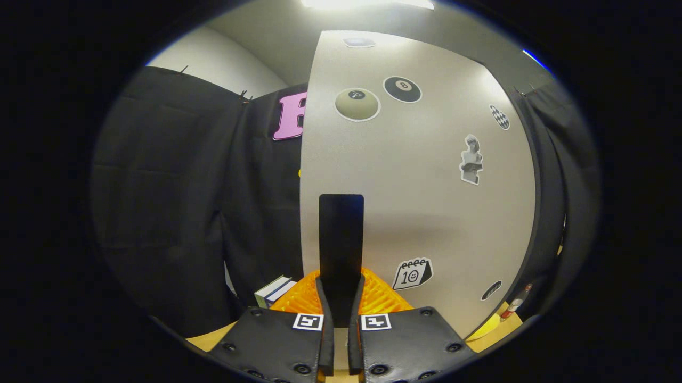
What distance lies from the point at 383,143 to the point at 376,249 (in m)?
0.122

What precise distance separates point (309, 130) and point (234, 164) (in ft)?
2.575

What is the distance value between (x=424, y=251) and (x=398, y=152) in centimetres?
12.3

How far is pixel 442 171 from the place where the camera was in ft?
0.545

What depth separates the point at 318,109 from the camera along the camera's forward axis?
0.163m

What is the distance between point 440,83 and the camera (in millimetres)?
166

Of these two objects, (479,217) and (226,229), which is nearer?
(479,217)

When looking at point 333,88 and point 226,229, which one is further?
point 226,229

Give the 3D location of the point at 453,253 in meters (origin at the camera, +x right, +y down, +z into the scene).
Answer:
(0.125, 0.073, 0.166)

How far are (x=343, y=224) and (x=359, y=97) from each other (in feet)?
0.521

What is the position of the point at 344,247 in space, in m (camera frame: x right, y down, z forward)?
(-0.001, 0.043, 0.129)

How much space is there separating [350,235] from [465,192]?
144 millimetres

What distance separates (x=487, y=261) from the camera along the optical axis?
16.0 centimetres

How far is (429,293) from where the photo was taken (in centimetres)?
16.3

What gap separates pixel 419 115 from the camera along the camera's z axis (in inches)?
6.58

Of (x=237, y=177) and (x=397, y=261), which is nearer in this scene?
(x=397, y=261)

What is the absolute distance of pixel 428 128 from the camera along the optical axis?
0.167m

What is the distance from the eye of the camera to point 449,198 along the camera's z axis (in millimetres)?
166

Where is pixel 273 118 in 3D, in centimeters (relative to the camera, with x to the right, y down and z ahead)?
(-39.9, -51.3, 81.9)

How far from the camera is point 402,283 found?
16.2 centimetres

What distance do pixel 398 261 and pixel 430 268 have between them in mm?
43
